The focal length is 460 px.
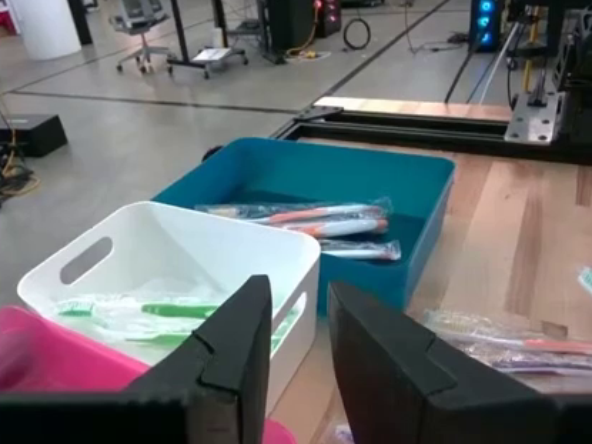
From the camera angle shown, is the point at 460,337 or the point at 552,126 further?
the point at 552,126

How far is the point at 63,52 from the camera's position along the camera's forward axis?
16.899 ft

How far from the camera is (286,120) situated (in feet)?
10.134

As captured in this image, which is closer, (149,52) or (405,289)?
(405,289)

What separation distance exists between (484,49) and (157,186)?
285.4cm

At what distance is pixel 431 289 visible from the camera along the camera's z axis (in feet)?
1.320

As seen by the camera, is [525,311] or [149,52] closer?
[525,311]

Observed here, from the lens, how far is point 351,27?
5015 millimetres

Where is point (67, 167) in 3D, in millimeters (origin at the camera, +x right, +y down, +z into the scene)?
(-1434, -340, 2777)

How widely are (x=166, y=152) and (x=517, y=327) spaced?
272.6cm

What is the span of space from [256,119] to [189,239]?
2.849m

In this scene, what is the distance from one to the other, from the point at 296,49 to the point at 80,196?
9.145 feet

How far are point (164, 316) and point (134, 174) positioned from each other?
2440 mm

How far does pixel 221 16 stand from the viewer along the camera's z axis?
445.3 cm

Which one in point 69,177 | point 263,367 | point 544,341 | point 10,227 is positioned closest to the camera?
point 263,367

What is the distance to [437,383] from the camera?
0.062 meters

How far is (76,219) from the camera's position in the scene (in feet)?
7.357

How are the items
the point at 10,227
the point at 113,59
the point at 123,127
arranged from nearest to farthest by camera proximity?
1. the point at 10,227
2. the point at 123,127
3. the point at 113,59

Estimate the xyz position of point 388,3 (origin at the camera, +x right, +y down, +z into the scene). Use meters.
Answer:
(1.123, -2.676, 5.718)

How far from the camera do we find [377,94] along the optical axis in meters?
3.325

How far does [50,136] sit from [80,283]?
311.3cm

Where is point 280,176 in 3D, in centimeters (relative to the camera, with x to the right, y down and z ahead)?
(-2.0, -5.4, 55.2)

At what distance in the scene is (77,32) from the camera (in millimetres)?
5289
